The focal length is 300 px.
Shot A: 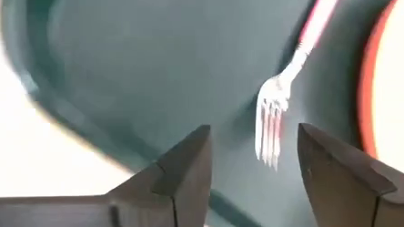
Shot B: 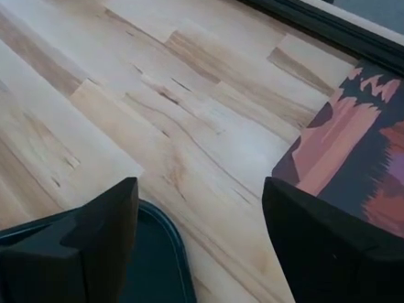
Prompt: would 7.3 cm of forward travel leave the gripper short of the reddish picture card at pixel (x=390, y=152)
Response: yes

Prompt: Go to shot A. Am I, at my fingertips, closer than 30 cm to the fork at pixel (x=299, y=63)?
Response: yes

